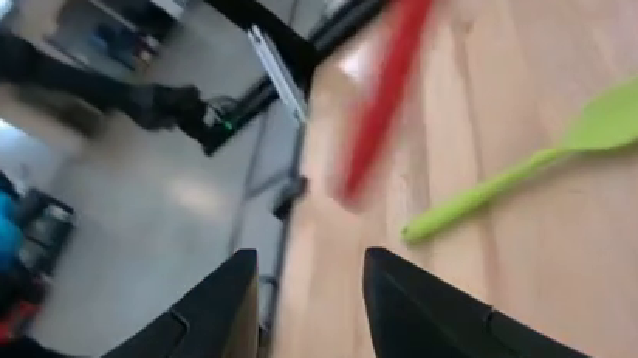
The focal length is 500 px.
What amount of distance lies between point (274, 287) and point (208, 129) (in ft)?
1.43

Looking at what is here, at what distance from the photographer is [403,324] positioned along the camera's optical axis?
0.280 feet

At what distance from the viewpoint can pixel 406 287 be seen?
0.281 feet

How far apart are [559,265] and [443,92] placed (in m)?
0.22

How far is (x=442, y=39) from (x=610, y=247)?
1.002 ft

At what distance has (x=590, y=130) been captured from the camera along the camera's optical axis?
12.62 inches

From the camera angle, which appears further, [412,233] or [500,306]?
[412,233]

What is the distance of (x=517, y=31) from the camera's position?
0.45 m

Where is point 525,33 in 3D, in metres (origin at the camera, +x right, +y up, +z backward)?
(0.168, 0.120, -0.437)

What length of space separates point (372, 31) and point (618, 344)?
49.8 cm

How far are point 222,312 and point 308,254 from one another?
434 mm

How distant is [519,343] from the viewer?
6.7cm

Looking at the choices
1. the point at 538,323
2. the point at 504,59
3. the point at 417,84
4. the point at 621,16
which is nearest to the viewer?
the point at 538,323

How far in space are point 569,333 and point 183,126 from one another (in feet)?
2.34

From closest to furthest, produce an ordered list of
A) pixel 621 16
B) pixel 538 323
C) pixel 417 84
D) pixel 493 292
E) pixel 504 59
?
pixel 538 323, pixel 493 292, pixel 621 16, pixel 504 59, pixel 417 84

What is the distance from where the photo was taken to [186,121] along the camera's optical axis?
0.86 metres

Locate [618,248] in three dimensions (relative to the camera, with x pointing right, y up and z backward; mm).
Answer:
(157, -37, -284)

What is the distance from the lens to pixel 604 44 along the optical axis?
368 mm

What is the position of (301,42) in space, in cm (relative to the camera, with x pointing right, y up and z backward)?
(-2.8, 19.4, -72.2)

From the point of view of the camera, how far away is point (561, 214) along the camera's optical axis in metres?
0.32

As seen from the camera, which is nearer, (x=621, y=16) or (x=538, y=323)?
(x=538, y=323)

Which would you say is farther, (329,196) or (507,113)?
(329,196)

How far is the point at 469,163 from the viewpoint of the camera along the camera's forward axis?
1.319 ft
